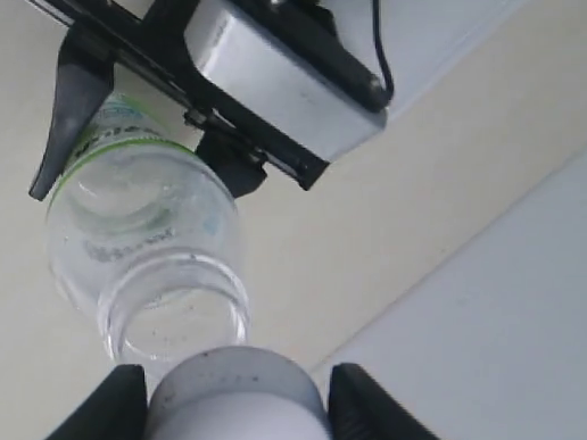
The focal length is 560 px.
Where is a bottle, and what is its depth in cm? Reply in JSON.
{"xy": [145, 249], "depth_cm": 16.8}
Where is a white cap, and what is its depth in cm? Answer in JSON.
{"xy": [248, 417], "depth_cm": 9.3}
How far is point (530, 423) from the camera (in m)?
0.395
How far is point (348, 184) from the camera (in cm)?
43.1
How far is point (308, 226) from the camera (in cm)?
43.5
